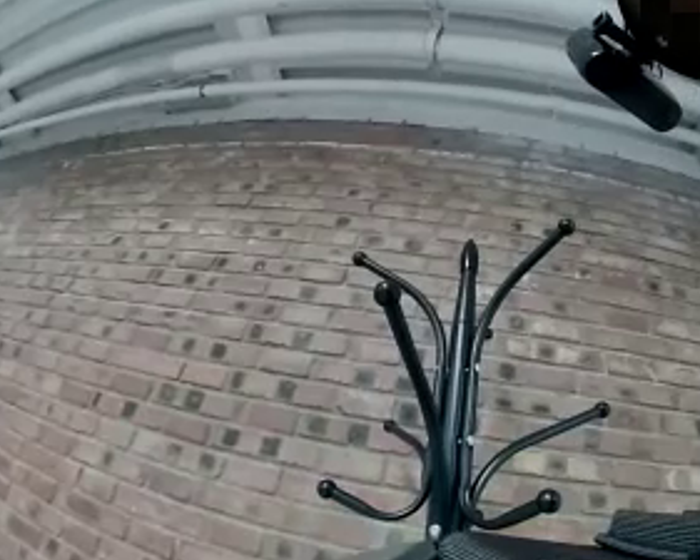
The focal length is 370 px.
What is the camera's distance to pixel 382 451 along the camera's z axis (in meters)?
0.624

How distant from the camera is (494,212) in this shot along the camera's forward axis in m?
0.948

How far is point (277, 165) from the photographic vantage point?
1203 millimetres

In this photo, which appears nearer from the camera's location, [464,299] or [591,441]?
[464,299]

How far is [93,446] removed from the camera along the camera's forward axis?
0.733 metres

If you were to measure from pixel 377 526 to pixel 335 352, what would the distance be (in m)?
0.351

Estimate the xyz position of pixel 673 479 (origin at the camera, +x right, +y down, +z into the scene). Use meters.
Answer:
(0.602, 0.357, 0.470)

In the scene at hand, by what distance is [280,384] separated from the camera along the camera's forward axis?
2.435ft

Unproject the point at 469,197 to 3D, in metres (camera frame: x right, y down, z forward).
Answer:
(0.315, -0.232, 0.996)

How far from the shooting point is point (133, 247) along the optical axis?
3.569 feet

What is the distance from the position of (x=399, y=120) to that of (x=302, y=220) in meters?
0.546

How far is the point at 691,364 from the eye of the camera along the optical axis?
0.599 meters

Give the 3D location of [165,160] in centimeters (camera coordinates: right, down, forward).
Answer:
(-66.1, -43.7, 135.3)

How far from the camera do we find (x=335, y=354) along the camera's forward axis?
2.503 feet

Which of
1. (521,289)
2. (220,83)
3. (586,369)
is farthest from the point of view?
(220,83)

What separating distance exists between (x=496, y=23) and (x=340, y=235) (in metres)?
0.755

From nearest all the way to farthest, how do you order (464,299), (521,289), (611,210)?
1. (464,299)
2. (521,289)
3. (611,210)

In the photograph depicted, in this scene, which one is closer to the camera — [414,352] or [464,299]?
[414,352]

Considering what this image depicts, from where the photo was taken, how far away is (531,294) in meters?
0.775

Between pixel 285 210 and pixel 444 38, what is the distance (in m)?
0.651

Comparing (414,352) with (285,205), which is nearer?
(414,352)

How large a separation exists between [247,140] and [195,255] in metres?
0.522

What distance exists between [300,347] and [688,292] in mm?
958
